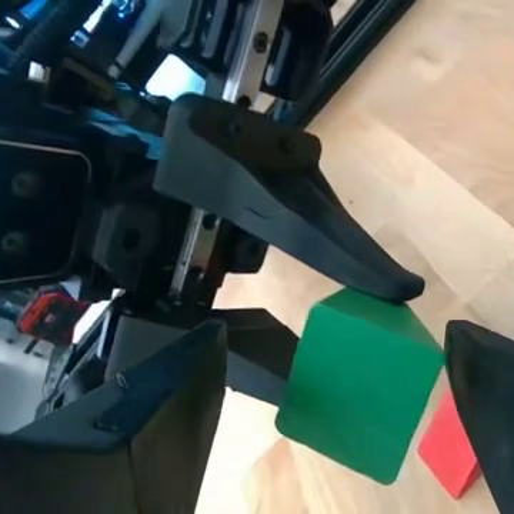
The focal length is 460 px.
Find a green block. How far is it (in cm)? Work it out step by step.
Position in the image: (369, 359)
Edge pixels: (296, 354), (425, 406)
Span in the image = sqrt((425 - 296)**2 + (406 - 354)**2) = 139 px
Actual span ~ 2.8 cm
Depth = focal length * actual span / span in the image = 460 * 2.8 / 139 = 9.3 cm
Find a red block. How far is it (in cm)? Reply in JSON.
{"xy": [444, 450], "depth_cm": 20.6}
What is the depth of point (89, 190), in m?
0.148
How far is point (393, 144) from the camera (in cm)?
36.3
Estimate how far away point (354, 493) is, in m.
0.246
